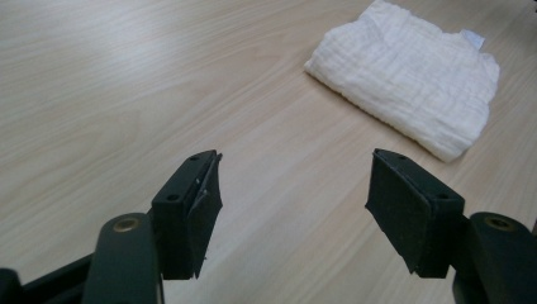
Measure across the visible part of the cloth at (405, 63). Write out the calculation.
Physical span ≈ 14.0 cm
Opposite edges: (345, 25), (486, 114)
Span in pixels = √((486 - 345)² + (114 - 25)²) = 167 px
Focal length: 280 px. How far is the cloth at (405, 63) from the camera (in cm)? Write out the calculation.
Distance = focal length · physical span / span in pixels = 280 · 14.0 / 167 = 23.5 cm
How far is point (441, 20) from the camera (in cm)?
34.1
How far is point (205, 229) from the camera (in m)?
0.08
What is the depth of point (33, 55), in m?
0.22
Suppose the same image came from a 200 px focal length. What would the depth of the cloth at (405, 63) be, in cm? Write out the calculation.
Distance = focal length · physical span / span in pixels = 200 · 14.0 / 167 = 16.8 cm
